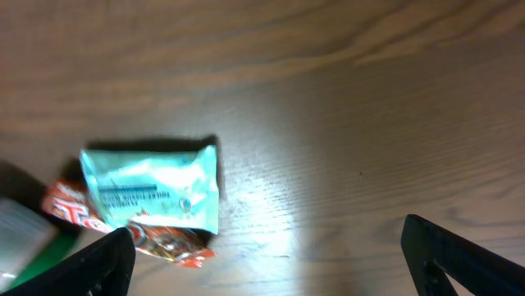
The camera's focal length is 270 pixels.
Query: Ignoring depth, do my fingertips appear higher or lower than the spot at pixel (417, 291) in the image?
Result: The fingertips are higher in the image.
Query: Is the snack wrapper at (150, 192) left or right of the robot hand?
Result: To bring the tool in line with the snack wrapper, nudge it left.
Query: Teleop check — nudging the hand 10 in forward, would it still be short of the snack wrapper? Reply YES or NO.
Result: NO
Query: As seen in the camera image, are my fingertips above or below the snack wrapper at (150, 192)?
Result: In the camera image, the fingertips are below the snack wrapper at (150, 192).
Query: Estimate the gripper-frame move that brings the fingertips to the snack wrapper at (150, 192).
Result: Measured from the fingertips in the gripper's frame, the snack wrapper at (150, 192) lies 4.4 in to the left, 3.2 in down and 6.0 in forward.
